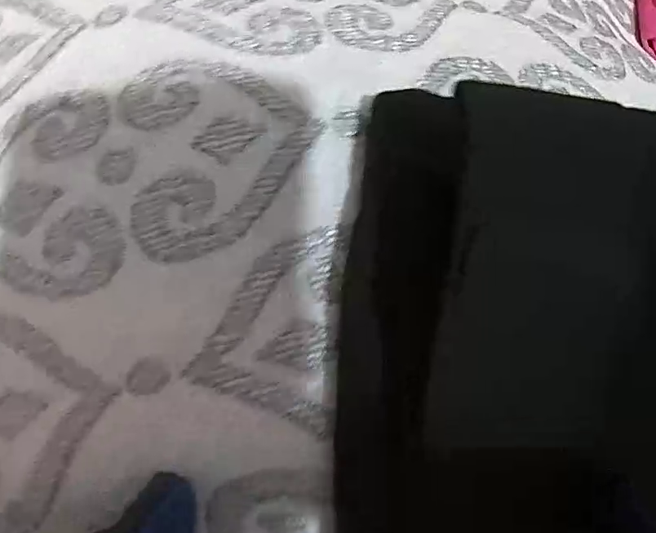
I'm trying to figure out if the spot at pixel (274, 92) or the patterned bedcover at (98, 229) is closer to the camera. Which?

It looks like the patterned bedcover at (98, 229) is nearer.

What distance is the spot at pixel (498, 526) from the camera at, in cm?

Depth: 10.0 centimeters.

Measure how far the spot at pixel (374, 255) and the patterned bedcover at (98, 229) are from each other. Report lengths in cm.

Around 7.1 centimeters, point to point.

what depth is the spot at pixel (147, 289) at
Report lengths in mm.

It's 115 millimeters away.

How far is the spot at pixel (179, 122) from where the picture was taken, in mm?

134 millimeters, roughly.

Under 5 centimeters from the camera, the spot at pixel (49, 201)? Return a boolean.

false

